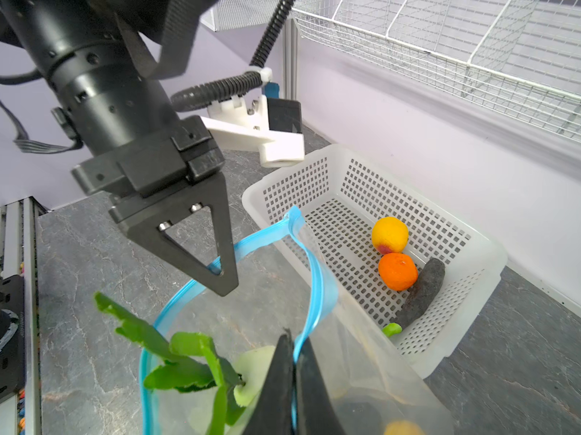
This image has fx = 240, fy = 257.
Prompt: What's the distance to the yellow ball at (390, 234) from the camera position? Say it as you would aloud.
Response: seventeen inches

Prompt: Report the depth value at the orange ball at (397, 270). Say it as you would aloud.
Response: sixteen inches

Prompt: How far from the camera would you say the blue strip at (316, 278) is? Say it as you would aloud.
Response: four inches

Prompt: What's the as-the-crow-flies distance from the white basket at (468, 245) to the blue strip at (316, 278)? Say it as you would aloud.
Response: fifteen inches

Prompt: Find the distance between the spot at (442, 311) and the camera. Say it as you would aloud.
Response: thirteen inches

